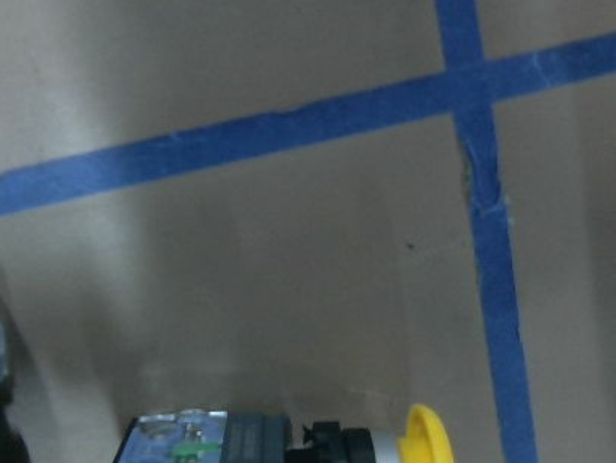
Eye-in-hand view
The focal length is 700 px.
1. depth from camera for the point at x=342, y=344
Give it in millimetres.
185 mm
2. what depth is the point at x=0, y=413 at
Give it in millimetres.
161 mm
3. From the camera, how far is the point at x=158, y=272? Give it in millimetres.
173 mm
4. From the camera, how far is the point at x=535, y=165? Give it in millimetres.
184 mm
